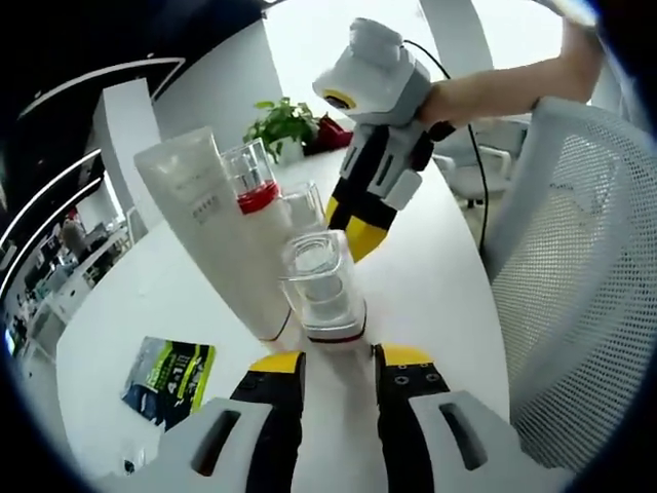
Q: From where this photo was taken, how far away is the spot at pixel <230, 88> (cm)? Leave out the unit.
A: 198.7
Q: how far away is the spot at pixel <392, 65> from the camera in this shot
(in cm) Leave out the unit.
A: 10.1
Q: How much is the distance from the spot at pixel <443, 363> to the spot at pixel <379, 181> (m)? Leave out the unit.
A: 0.151
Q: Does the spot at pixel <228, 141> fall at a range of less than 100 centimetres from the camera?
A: Nope.
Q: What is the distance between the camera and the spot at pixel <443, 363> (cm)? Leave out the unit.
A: 13.6
